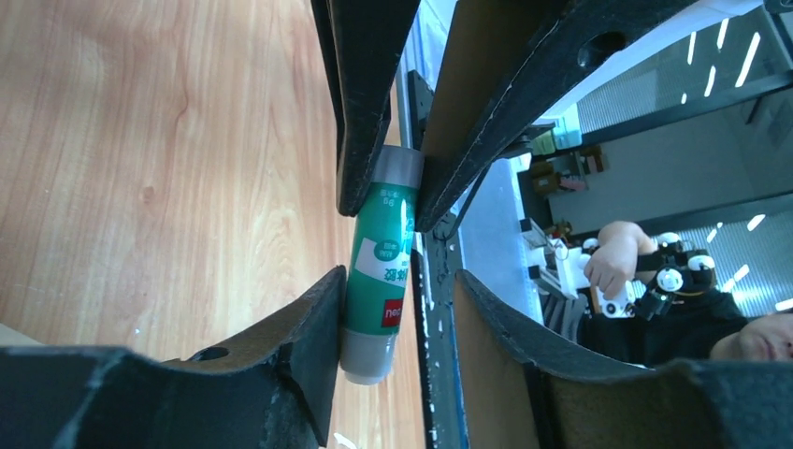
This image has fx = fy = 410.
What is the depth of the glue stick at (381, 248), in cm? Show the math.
Physical size: about 7.5 cm
Endpoints: (362, 383), (396, 147)
Size in the image = sqrt((396 - 362)^2 + (383 - 147)^2) = 238 px
Distance = focal length * physical size / size in the image = 410 * 7.5 / 238 = 12.9 cm
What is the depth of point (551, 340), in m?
0.08
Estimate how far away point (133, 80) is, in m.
0.20
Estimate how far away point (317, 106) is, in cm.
33.3
